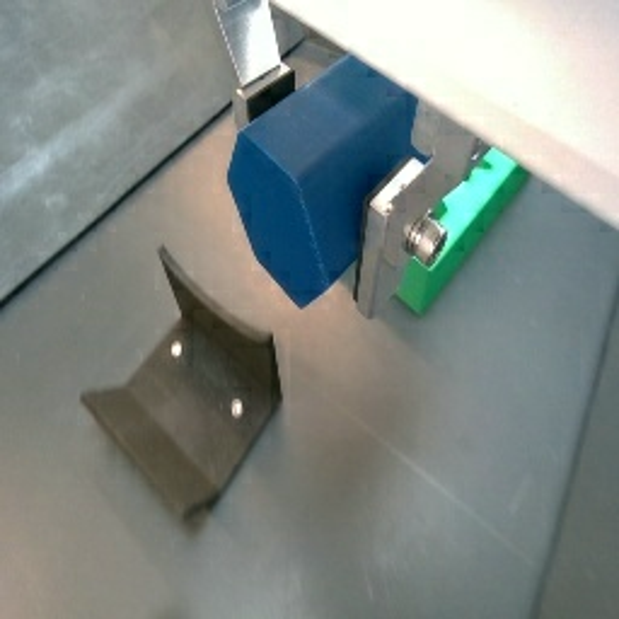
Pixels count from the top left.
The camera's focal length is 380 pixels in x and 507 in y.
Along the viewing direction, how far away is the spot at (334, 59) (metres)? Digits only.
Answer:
0.595
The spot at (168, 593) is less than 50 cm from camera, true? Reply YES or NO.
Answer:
YES
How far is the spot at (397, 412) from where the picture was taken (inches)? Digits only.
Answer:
12.4
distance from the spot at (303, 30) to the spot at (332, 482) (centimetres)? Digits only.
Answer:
55.9
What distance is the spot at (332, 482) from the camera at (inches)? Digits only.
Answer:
11.4
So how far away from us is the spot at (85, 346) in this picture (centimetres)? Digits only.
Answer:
36.3
